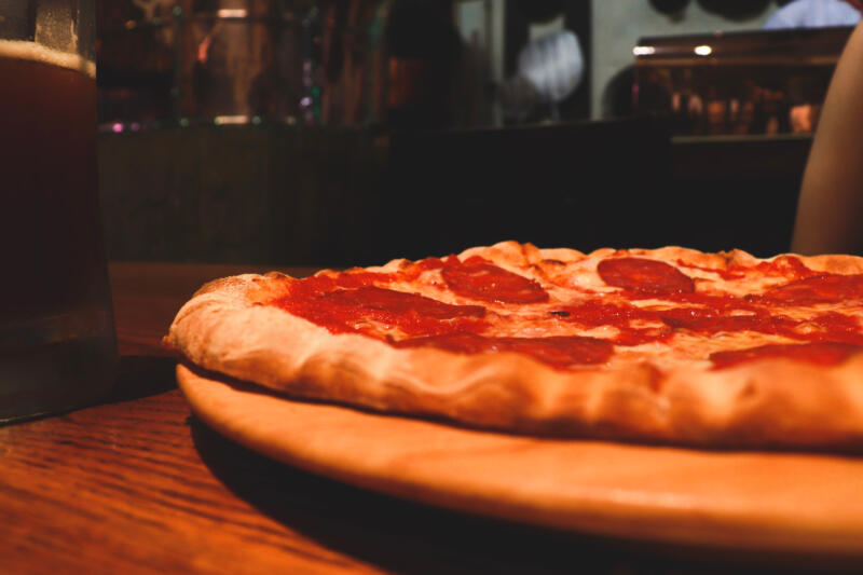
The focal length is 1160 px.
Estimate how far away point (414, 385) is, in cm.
29.1
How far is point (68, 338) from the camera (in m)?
0.349
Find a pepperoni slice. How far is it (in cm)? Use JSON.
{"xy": [523, 345], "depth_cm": 33.8}
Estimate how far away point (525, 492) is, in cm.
24.8
